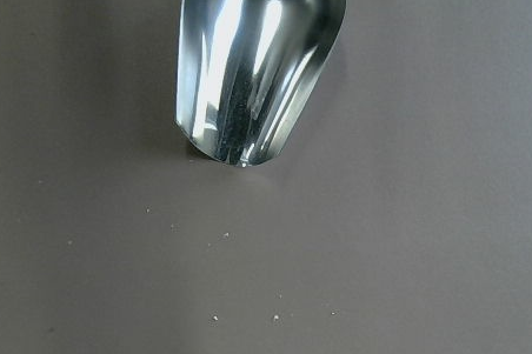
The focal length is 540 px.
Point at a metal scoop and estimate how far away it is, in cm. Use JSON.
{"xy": [261, 19], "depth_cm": 33.5}
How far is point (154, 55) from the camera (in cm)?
35.8
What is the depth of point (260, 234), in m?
0.36
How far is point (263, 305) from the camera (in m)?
0.36
